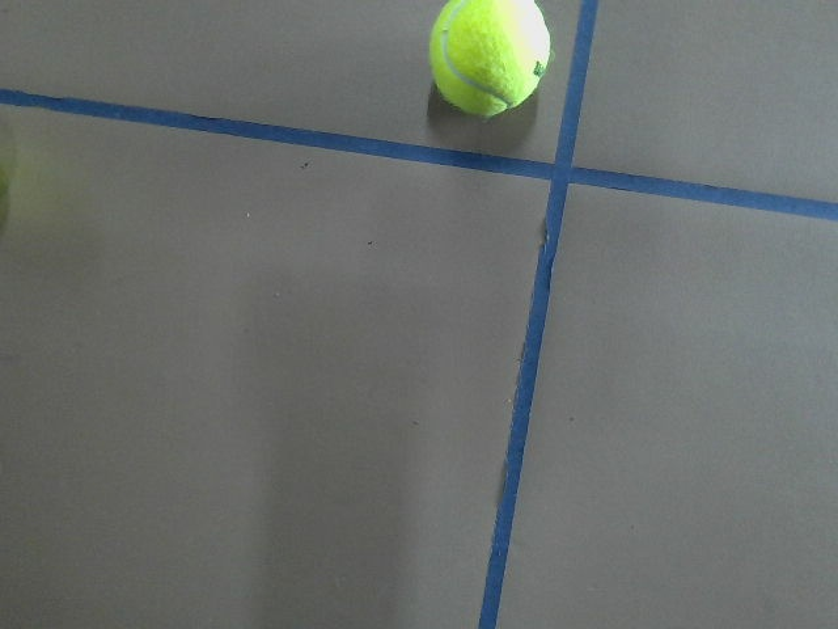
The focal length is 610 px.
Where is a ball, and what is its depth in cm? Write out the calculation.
Pixel: (490, 45)
Opposite edges: (430, 58), (547, 58)
Span in pixels = 547 - 430 = 117 px
Physical span ~ 6.4 cm
Distance = focal length * physical span / span in pixels = 610 * 6.4 / 117 = 33.4 cm
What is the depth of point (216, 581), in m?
0.381
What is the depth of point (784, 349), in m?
0.358
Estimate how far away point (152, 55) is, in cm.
39.5
